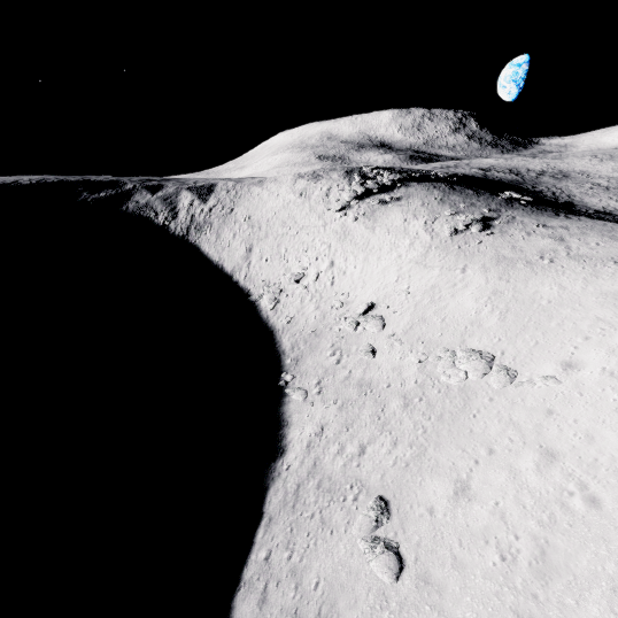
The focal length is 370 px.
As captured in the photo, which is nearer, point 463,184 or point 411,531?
point 411,531

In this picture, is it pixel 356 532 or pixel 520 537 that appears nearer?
pixel 520 537

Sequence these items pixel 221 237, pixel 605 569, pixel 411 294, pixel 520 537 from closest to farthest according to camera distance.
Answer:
pixel 605 569, pixel 520 537, pixel 411 294, pixel 221 237

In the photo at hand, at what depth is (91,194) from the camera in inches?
1859

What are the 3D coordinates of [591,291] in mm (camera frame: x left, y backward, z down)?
(-16409, -21010, -1028)

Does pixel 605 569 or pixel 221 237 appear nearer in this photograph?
pixel 605 569

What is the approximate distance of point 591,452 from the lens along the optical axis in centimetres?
1207

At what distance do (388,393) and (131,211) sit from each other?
131ft

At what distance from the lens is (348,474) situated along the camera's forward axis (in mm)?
15674

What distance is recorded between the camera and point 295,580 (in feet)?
37.8

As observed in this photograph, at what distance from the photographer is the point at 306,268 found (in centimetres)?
3621

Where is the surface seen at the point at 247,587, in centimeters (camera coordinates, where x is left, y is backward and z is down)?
(198, -1171, 907)

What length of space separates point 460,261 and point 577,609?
24.9 meters

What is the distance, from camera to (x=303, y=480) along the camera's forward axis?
16204 mm

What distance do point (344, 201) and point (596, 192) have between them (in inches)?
1395

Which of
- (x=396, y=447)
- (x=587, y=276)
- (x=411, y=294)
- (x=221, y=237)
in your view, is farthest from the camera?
(x=221, y=237)

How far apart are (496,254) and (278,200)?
25612 mm

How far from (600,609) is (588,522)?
2.49m

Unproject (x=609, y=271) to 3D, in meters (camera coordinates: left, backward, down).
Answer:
(-18.33, -22.06, -2.27)

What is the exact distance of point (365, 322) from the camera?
27.7 meters

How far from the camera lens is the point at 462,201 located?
37.8 metres

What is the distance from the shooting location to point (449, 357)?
20792 millimetres

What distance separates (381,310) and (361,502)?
16.7m
